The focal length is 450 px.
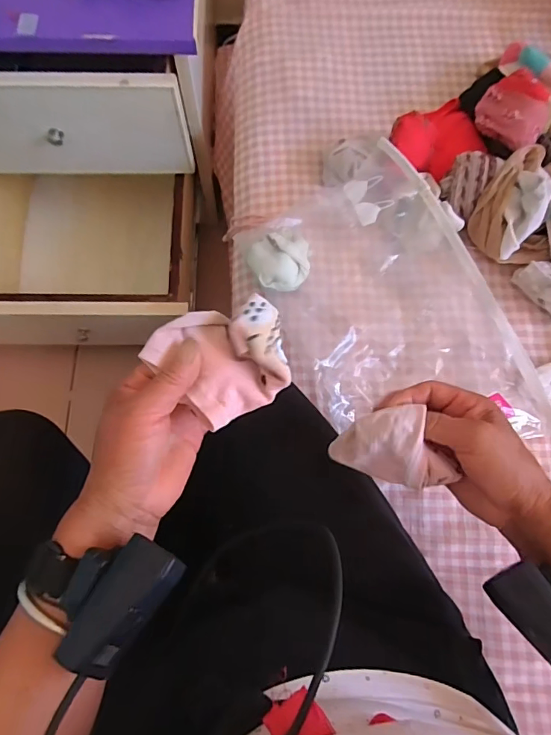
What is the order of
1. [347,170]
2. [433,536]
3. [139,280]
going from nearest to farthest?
[433,536]
[347,170]
[139,280]

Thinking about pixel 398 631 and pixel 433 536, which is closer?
pixel 398 631

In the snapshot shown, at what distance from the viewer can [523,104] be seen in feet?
1.690

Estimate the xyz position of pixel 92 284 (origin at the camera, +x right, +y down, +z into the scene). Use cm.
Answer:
(-33.0, -15.1, 80.6)

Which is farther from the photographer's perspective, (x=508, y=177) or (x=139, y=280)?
(x=139, y=280)

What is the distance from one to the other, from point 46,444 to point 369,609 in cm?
32.3

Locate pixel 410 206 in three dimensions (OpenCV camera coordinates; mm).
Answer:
(164, -195, 541)

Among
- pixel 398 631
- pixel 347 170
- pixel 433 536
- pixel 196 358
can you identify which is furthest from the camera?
pixel 347 170

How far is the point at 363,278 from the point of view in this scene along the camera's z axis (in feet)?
1.815

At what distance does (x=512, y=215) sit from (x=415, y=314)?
0.494 ft

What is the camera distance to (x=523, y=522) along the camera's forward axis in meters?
0.308

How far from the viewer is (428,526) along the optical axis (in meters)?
0.501

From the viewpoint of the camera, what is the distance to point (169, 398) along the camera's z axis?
0.944 ft

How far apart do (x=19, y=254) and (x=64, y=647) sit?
29.44 inches

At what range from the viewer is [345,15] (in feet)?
2.111

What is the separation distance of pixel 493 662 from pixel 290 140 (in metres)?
0.665

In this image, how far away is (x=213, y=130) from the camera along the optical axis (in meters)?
0.783

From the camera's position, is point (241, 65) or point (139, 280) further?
point (139, 280)

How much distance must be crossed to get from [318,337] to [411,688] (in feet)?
1.120

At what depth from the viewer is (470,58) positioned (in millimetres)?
628

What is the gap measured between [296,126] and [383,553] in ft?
1.771

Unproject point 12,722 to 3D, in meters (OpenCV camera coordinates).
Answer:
(-0.138, 0.186, 0.233)

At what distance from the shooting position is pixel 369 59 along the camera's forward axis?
63.0 cm
